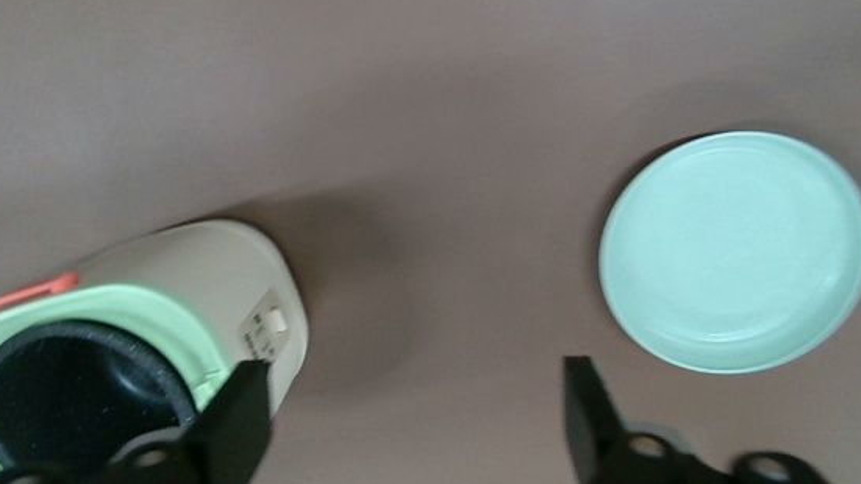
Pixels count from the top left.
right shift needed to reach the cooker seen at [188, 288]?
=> no
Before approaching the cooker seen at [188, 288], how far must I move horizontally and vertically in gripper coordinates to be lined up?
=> left 0.164 m, then down 0.059 m
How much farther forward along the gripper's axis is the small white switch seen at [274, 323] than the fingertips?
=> 0.278 m
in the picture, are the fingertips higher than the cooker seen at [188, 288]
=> no
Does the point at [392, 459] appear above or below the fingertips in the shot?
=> below
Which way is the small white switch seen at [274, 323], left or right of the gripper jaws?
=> left
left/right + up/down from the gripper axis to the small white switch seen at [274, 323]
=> left 0.129 m, then down 0.108 m
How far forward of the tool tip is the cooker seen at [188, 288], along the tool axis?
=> 0.219 m
